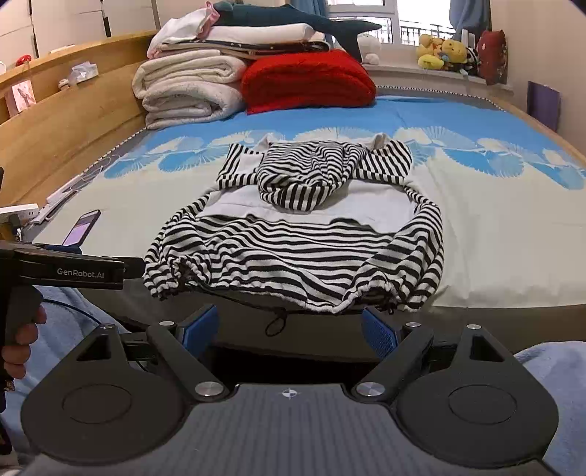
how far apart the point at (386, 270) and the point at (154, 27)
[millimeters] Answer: About 2085 mm, straight-line.
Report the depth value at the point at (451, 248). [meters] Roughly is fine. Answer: Approximately 0.37 m.
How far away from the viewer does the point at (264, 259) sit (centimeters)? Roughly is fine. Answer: Close to 36 cm.
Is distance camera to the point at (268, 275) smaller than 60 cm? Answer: yes
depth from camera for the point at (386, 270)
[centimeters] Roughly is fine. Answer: Depth: 32 cm.
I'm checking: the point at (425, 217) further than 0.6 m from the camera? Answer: no
